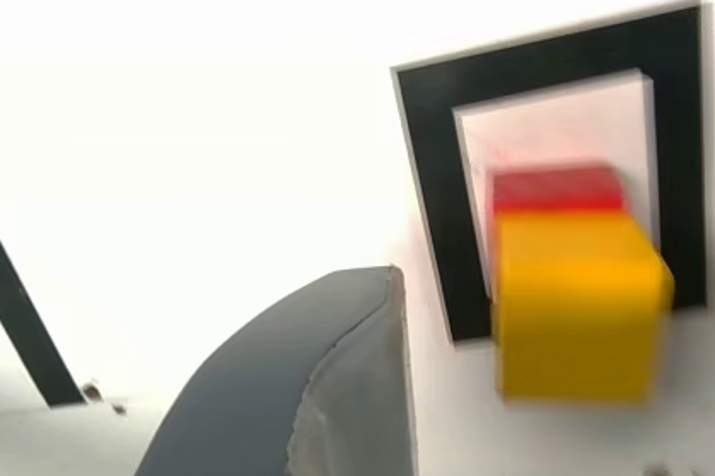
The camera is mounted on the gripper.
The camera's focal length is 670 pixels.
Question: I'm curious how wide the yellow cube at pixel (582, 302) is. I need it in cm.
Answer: 4.2 centimetres

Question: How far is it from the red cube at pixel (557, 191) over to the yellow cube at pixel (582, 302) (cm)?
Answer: 5.3 centimetres

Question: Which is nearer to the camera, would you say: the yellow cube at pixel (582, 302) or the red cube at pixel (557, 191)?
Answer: The yellow cube

